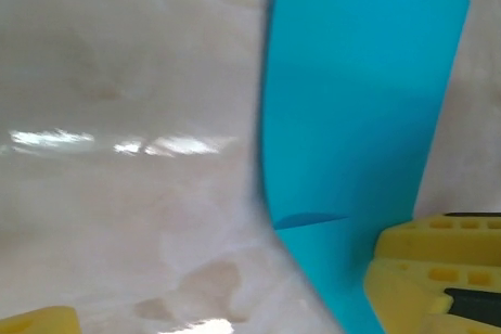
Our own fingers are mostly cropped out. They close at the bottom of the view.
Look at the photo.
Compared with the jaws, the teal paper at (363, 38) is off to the right.
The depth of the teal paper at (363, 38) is 0.17 m.
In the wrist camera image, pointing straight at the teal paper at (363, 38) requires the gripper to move up.
